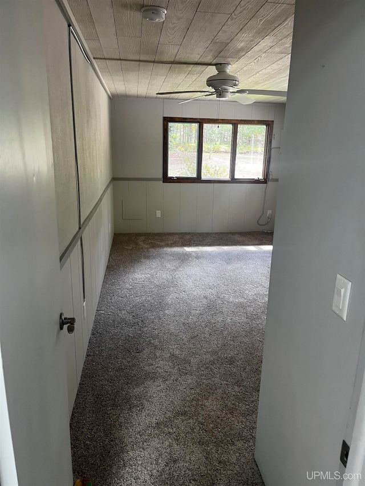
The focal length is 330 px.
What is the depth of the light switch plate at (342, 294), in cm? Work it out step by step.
Edge pixels: (344, 277), (338, 316)
True size ≈ 11.8 cm
Size in pixels = √((344 − 338)² + (316 − 277)²) = 39 px
Depth = focal length × true size ÷ size in pixels = 330 × 11.8 ÷ 39 = 99.8 cm
